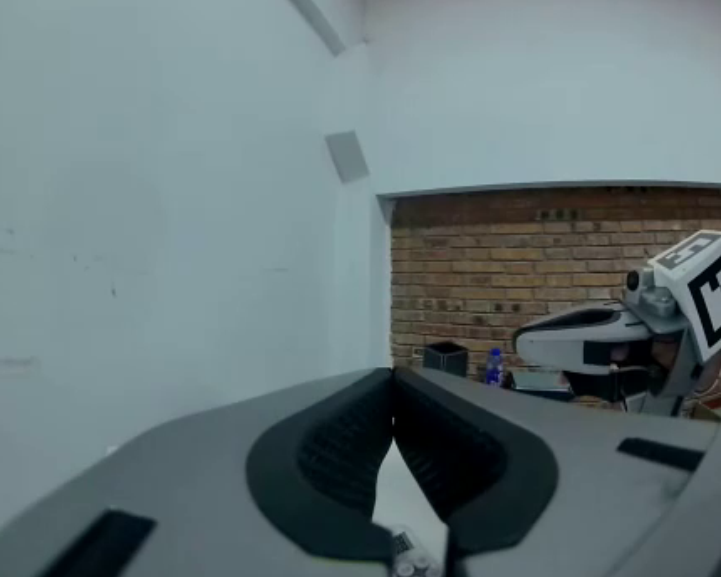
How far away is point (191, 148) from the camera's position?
57.3 cm

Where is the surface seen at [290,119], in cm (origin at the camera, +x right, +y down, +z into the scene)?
(-30.3, -67.4, 88.7)

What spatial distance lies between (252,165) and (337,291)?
710 mm

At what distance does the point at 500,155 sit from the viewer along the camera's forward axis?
0.97 meters

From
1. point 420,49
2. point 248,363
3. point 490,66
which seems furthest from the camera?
point 420,49

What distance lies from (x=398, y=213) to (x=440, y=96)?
0.70m

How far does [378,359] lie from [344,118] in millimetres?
1229

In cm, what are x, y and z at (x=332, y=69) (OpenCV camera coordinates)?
(-18.7, -117.3, 107.4)

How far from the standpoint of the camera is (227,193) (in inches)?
27.59

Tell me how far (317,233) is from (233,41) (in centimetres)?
82.5

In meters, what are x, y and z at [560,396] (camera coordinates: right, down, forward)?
(0.878, 0.528, 0.921)

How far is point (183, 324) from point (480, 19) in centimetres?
204.6

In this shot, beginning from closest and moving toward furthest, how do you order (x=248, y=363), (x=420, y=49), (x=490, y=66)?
(x=248, y=363), (x=490, y=66), (x=420, y=49)

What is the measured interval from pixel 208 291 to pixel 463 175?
1131mm

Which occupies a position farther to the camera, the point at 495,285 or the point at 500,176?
the point at 495,285

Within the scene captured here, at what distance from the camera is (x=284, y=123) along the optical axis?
0.86m

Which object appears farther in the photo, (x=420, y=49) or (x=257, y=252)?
(x=420, y=49)

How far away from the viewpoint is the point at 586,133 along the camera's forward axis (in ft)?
2.51

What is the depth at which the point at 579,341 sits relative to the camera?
157mm

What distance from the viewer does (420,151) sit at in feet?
3.72

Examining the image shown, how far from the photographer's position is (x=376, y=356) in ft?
4.31

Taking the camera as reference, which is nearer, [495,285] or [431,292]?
[495,285]

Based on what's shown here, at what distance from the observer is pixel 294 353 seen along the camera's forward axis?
40.03 inches
